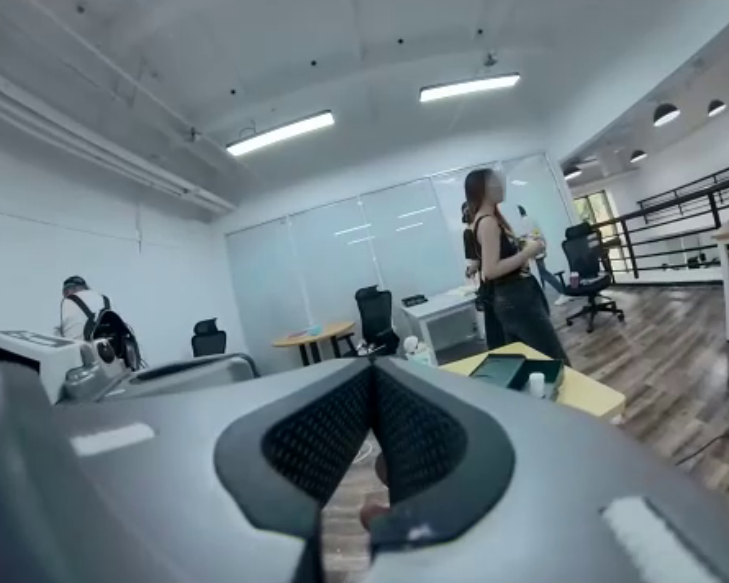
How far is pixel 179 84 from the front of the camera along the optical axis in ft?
5.653

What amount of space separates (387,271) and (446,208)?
1174mm

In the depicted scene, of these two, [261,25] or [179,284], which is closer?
[261,25]

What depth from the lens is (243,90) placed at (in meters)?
2.124

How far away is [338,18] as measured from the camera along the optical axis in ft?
4.814

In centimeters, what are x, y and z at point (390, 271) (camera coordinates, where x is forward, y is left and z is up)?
(324.0, -34.5, 26.4)

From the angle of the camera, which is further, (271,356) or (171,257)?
(271,356)

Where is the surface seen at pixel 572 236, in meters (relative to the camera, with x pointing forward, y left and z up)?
(2.327, -2.451, 0.533)

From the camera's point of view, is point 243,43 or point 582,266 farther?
point 582,266

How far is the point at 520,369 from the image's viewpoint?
26.57 inches

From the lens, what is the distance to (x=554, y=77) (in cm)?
204.0

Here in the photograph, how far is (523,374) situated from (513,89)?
156.72 inches

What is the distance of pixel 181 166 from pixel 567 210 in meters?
5.602

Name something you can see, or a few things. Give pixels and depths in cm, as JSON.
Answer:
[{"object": "box", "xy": [510, 370], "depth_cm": 67.9}]

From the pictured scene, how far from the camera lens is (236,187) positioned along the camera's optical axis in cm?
340.2

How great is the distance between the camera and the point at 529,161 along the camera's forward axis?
9.512 feet

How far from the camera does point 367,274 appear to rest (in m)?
3.262

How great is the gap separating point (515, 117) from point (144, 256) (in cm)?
539.8
